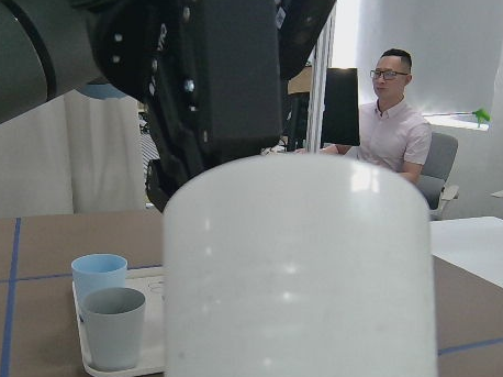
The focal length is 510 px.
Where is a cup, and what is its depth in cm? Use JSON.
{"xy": [111, 310], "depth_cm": 63.8}
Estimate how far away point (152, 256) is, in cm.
98.8
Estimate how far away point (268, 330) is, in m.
0.140
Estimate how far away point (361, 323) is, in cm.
14.0
